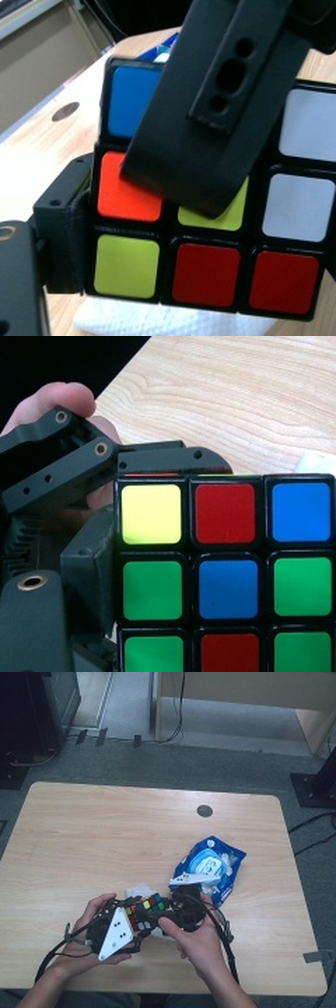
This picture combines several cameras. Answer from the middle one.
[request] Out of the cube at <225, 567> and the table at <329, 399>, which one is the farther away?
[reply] the table
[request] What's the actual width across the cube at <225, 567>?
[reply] 0.6 inches
